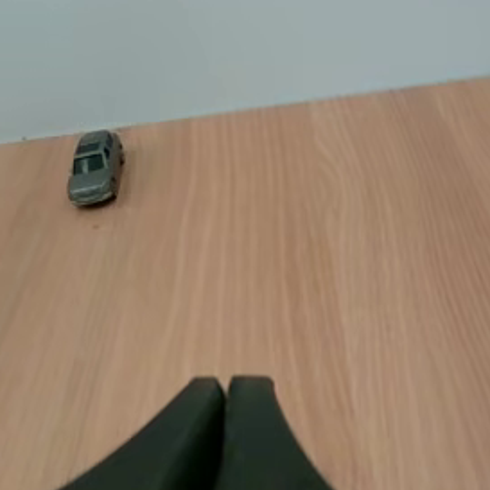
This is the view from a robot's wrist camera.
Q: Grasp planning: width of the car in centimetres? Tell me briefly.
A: About 2.8 cm.
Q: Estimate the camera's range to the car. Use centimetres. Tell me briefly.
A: The car sits about 41.2 cm away.
